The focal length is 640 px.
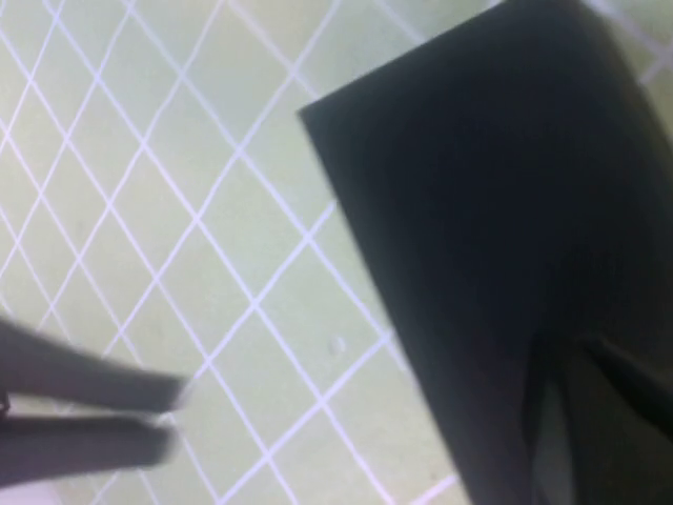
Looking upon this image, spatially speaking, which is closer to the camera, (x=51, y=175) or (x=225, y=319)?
(x=225, y=319)

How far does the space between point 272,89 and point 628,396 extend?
0.208 meters

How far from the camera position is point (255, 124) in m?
0.271

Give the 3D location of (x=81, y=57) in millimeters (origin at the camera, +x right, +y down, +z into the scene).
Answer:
(-135, -112, 344)

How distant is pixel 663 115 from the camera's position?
178 millimetres

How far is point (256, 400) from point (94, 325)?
0.121 metres

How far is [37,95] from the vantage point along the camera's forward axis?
1.216 feet

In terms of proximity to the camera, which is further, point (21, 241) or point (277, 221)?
point (21, 241)

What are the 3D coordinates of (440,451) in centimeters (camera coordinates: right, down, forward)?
(3.7, 6.5, 22.4)

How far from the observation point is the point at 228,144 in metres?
0.280

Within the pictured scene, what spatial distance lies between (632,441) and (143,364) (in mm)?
279

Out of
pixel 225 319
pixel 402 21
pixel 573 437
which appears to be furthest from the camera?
pixel 225 319

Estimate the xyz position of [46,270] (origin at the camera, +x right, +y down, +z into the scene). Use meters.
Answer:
(-0.166, 0.003, 0.372)

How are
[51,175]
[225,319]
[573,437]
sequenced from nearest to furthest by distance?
[573,437], [225,319], [51,175]

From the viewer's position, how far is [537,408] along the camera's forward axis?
0.112 metres

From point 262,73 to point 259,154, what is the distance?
0.109ft

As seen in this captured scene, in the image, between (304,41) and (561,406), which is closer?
(561,406)

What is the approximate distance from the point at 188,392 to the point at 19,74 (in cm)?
22.5

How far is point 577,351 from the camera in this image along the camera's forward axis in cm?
10.3

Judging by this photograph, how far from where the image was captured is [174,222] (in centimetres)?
30.4

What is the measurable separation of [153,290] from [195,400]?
59mm

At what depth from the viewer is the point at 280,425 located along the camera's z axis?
267 mm

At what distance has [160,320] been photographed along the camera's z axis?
1.027ft
